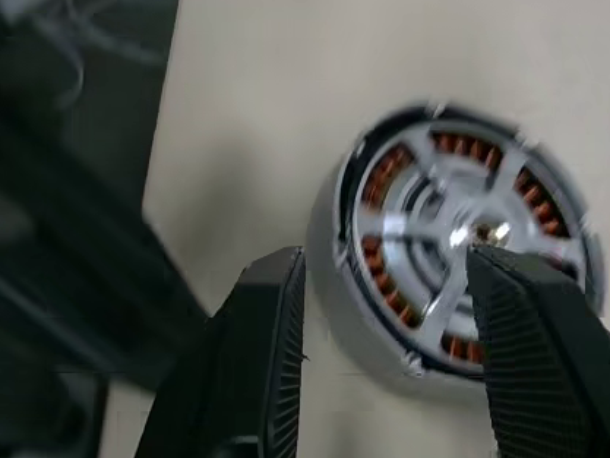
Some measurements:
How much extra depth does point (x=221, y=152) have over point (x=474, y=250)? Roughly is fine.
Point (x=221, y=152) sits 9 centimetres further back.
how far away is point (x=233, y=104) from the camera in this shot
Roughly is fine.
Depth: 20 centimetres.
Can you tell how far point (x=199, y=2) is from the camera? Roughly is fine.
Estimated at 21 centimetres.
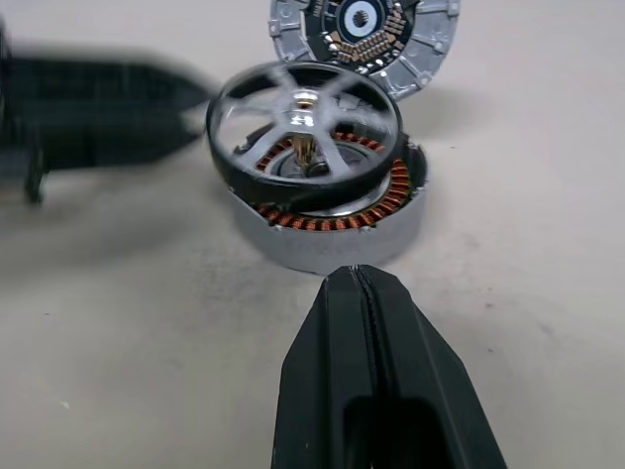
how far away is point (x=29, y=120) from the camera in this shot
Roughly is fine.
Depth: 13 centimetres.
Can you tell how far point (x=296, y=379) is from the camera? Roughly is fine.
Estimated at 6 centimetres.
